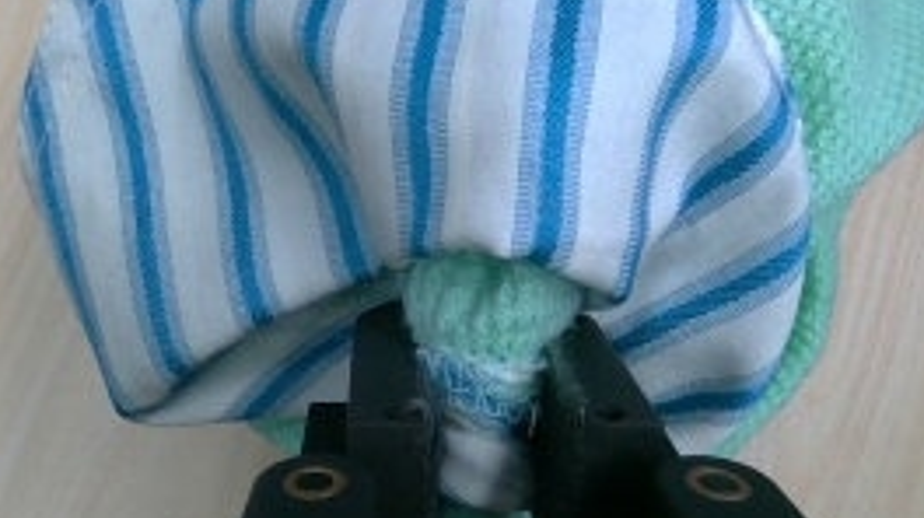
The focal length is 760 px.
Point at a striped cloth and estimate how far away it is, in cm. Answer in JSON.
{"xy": [362, 82], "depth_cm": 7.9}
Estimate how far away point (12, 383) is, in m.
0.223
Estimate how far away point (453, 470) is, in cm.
9.3
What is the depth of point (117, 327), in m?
0.100
